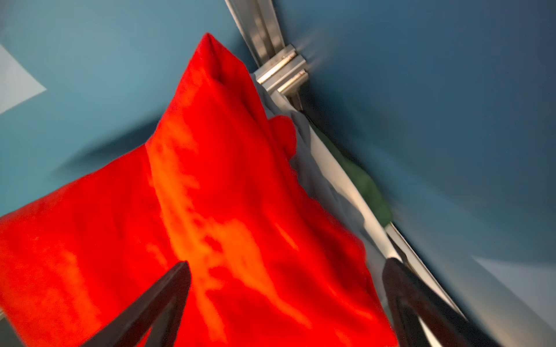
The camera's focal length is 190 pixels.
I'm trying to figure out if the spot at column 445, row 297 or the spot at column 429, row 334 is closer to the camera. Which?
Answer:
spot at column 429, row 334
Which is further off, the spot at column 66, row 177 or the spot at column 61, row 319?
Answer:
spot at column 66, row 177
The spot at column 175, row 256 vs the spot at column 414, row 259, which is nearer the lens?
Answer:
spot at column 175, row 256
